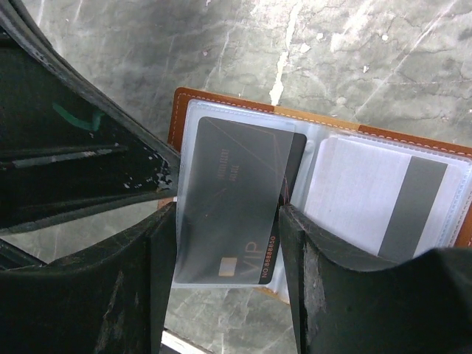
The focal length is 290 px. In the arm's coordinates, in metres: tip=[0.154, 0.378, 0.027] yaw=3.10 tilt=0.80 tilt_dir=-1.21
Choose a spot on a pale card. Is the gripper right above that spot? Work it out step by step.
Pale card: at (369, 195)
Where the gripper would land: (235, 207)
Error right in the picture ≈ 0.063 m
Error up in the picture ≈ 0.011 m
Picture right, in the arm's axes = (cos(yaw), sin(yaw)) = (cos(3.10), sin(3.10)) = (-0.999, 0.042)
Picture up, in the arm's axes = (-sin(yaw), cos(yaw)) = (-0.042, -0.999)
Move = error right · picture right + error up · picture up = 0.063 · (-0.999, 0.042) + 0.011 · (-0.042, -0.999) = (-0.063, -0.008) m
New position = tip + move = (0.154, 0.378) + (-0.063, -0.008) = (0.091, 0.370) m
Length of the move = √((-0.063)² + (-0.008)²) = 0.064 m
Lined up (within 0.02 m)? 0.064 ≥ 0.02, so no
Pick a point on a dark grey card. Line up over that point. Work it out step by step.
Dark grey card: at (232, 184)
Where the gripper would land: (235, 207)
Error right in the picture ≈ 0.001 m
Error up in the picture ≈ 0.013 m
Picture right, in the arm's axes = (cos(yaw), sin(yaw)) = (cos(3.10), sin(3.10)) = (-0.999, 0.042)
Picture up, in the arm's axes = (-sin(yaw), cos(yaw)) = (-0.042, -0.999)
Move = error right · picture right + error up · picture up = 0.001 · (-0.999, 0.042) + 0.013 · (-0.042, -0.999) = (-0.002, -0.013) m
New position = tip + move = (0.154, 0.378) + (-0.002, -0.013) = (0.152, 0.365) m
Length of the move = √((-0.002)² + (-0.013)²) = 0.013 m
Lined up already (within 0.02 m)? 0.013 < 0.02, so yes
